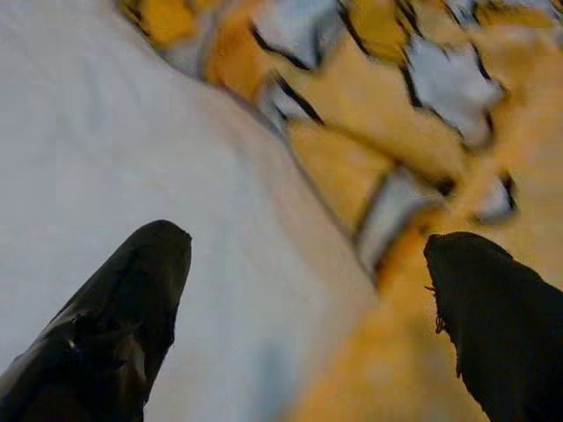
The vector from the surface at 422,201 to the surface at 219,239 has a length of 0.137 m.
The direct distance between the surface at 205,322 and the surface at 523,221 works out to 0.189 m.
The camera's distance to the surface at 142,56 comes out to 0.384 m.
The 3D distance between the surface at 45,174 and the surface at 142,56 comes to 0.175 m.
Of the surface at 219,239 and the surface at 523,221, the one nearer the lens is the surface at 523,221.
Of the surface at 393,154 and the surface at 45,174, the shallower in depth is the surface at 393,154.
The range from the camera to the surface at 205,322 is 0.218 m.
